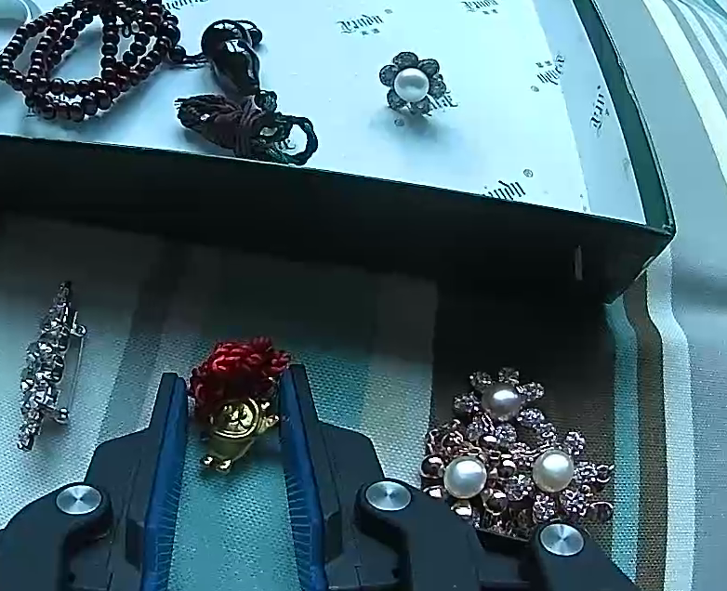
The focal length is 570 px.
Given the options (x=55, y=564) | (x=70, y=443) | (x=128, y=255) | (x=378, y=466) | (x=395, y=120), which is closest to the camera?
(x=55, y=564)

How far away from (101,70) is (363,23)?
0.333 feet

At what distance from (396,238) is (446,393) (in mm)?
39

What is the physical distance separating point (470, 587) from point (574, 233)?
0.085 metres

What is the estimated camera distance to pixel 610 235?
4.93 inches

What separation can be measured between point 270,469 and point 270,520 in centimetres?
1.2

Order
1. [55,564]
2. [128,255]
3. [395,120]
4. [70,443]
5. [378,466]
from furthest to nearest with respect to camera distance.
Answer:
[395,120] → [128,255] → [70,443] → [378,466] → [55,564]

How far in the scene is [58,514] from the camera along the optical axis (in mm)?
68

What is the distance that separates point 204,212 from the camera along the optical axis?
5.19 inches

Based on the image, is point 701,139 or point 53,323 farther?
point 701,139

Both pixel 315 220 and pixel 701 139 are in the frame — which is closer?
pixel 315 220

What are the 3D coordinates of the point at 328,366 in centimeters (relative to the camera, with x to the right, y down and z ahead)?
(-0.8, 1.7, 13.5)

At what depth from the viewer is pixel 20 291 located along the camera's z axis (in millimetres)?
131

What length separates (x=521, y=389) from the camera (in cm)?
13.3

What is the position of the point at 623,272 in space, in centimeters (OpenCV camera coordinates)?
(6.8, -0.5, 13.8)

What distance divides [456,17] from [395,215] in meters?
0.132

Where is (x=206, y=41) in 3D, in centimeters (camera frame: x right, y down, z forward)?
(-4.9, -8.5, 17.0)

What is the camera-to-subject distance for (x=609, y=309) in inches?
6.02

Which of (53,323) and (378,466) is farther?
(53,323)

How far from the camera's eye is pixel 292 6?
203 mm

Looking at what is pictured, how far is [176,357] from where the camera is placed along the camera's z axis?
0.130 m

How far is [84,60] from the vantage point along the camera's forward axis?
176 mm

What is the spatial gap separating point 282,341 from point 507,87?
0.413 feet
